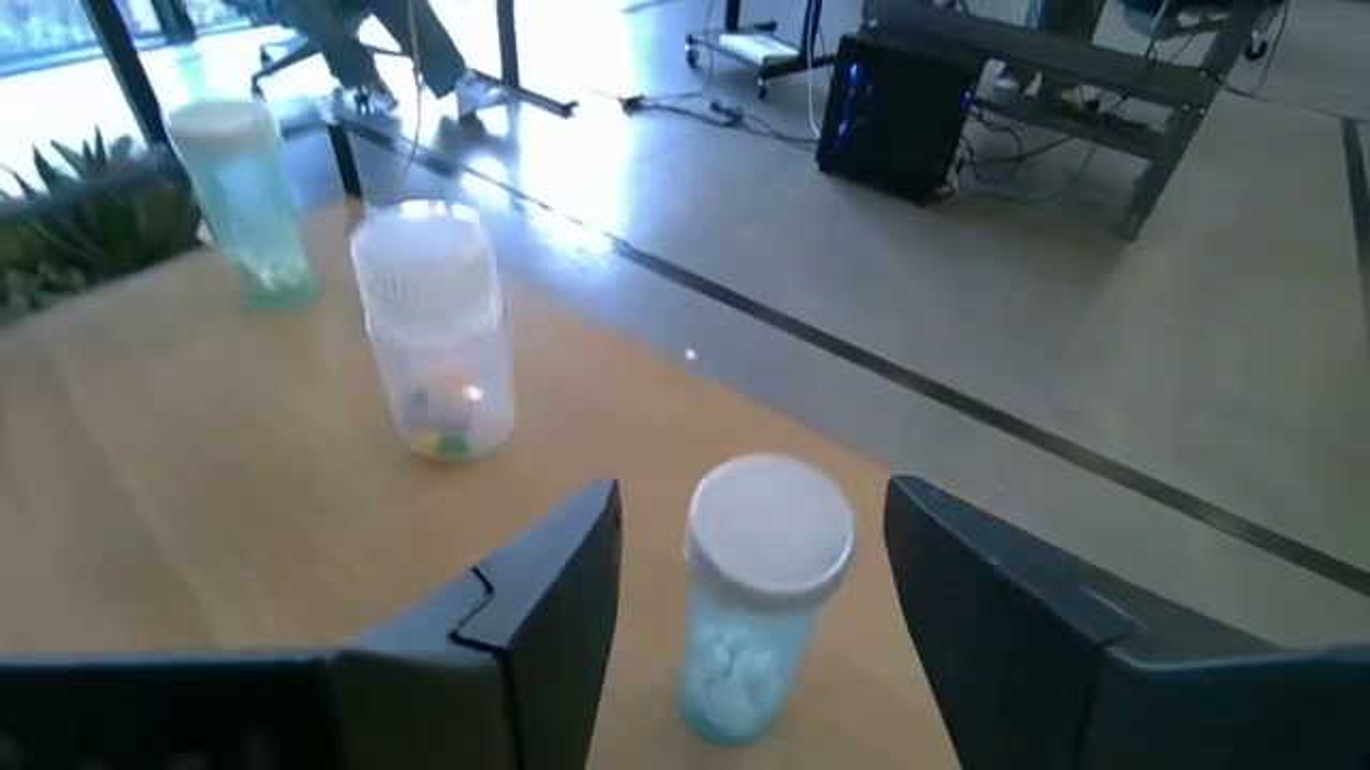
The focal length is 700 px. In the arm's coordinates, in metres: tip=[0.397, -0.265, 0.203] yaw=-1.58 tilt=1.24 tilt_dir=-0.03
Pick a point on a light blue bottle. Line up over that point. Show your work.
Light blue bottle: pixel (748, 623)
Where the gripper would land: (766, 503)
Error right in the picture ≈ -0.002 m
Error up in the picture ≈ -0.011 m
Picture right, in the arm's axes = (cos(yaw), sin(yaw)) = (cos(-1.58), sin(-1.58)) = (-0.009, -1.000)
Picture up, in the arm's axes = (-sin(yaw), cos(yaw)) = (1.000, -0.009)
Move = error right · picture right + error up · picture up = -0.002 · (-0.009, -1.000) + (-0.011) · (1.000, -0.009) = (-0.011, 0.002) m
Target = tip + move = (0.397, -0.265) + (-0.011, 0.002) = (0.386, -0.263) m
Distance to move = √((-0.011)² + 0.002²) = 0.011 m
Lined up before the move (within 0.02 m)? 0.011 < 0.02, so yes
